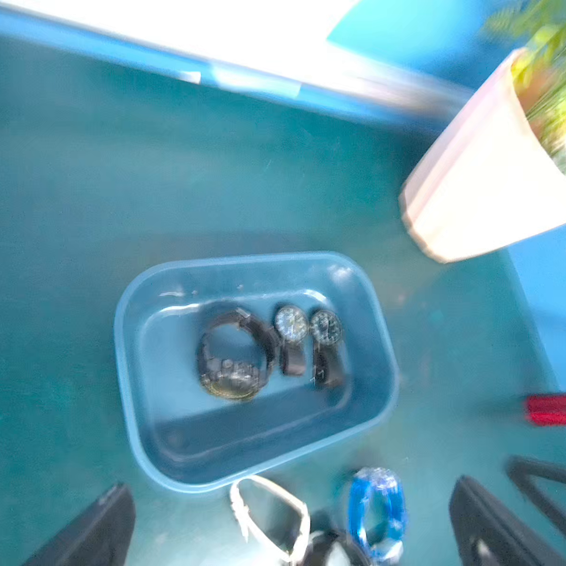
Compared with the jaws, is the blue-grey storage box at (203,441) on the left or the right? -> left
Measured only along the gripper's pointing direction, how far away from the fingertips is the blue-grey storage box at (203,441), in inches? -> 5in
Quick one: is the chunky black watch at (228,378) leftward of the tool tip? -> yes
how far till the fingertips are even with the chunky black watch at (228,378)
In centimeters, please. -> 14cm
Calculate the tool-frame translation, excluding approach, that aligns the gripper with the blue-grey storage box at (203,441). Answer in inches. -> 3in to the left, 6in down
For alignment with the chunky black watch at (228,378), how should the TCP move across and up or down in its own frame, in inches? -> 2in to the left, 3in down
